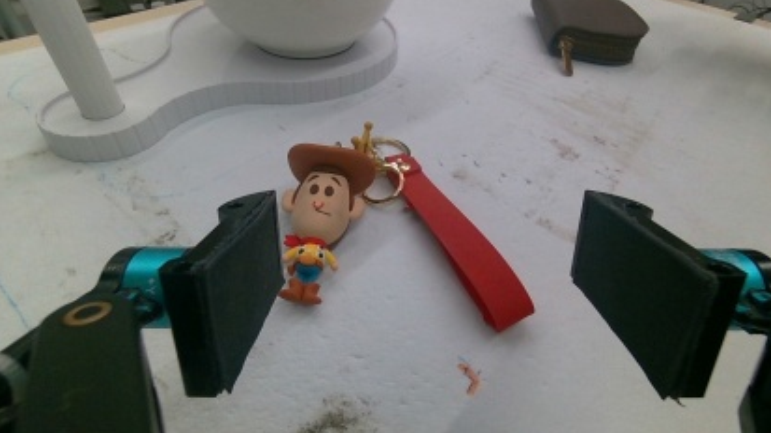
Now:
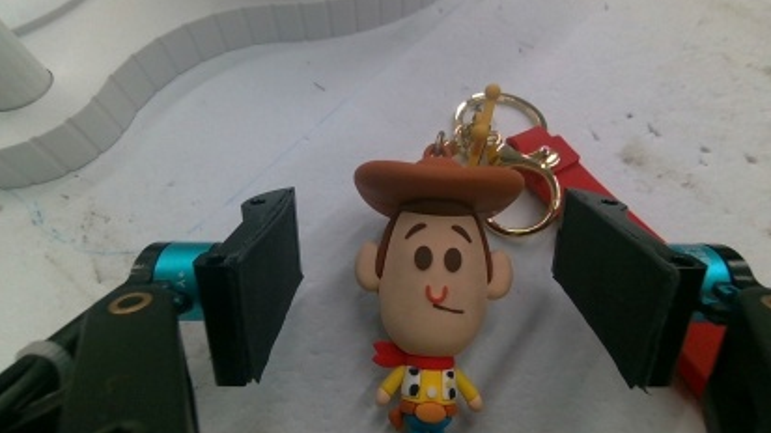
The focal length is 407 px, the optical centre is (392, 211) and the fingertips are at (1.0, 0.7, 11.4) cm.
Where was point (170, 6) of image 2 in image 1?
[200, 76]
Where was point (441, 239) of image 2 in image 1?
[325, 181]
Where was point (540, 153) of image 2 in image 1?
[397, 163]
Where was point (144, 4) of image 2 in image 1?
[184, 75]
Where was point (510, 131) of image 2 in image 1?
[387, 153]
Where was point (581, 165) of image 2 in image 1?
[423, 172]
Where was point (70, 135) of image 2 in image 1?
[131, 135]
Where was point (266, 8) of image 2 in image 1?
[256, 83]
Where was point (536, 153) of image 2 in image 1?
[395, 163]
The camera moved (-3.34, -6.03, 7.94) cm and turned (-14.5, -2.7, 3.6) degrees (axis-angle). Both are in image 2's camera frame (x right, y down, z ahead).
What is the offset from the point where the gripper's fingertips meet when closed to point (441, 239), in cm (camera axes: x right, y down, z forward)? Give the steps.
In image 1: (325, 181)
Lens distortion: small
With the camera's turn undone = (325, 181) rotated by (14.5, 2.7, -3.6) degrees = (337, 78)
Disparity in y = 78 − 239 = -161 px
Pixels from centre = 78 − 211 = -133 px
Depth = (focal length × move down − pixels from centre × move ahead) ÷ disparity = (407 × (-6.03) − (-133) × 7.94) ÷ (-161) = (-2454.21 − (-1056.02)) ÷ (-161) = -1398.19 ÷ (-161) = 8.7 cm
Right of the camera = (x − centre x) × depth ÷ focal length = (441 − 392) × 8.7 ÷ 407 = 1.0 cm
Down from the camera = (y − centre y) × depth ÷ focal length = (239 − 211) × 8.7 ÷ 407 = 0.6 cm
Offset = (right, down, depth) − fingertips = (1.0, 0.6, 8.7) − (1.0, 0.7, 11.4) = (0.0, -0.1, -2.7) cm
Between the fingers? maybe
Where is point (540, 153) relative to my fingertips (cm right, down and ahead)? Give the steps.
In image 1: (397, 163)
Lens distortion: small
With the camera's turn undone = (397, 163) rotated by (14.5, 2.7, -3.6) degrees = (411, 52)
Disparity in x = 411 − 540 = -129 px
Pixels from centre = 411 − 392 = 19 px
Depth = (focal length × move right − pixels from centre × move ahead) ÷ disparity = (407 × (-3.34) − 19 × 7.94) ÷ (-129) = (-1359.38 − 150.86) ÷ (-129) = -1510.24 ÷ (-129) = 11.7 cm
Right of the camera = (x − centre x) × depth ÷ focal length = (540 − 392) × 11.7 ÷ 407 = 4.3 cm
Down from the camera = (y − centre y) × depth ÷ focal length = (153 − 211) × 11.7 ÷ 407 = -1.7 cm
Offset = (right, down, depth) − fingertips = (4.3, -1.7, 11.7) − (1.0, 0.7, 11.4) = (3.3, -2.4, 0.3) cm
Between the fingers? no
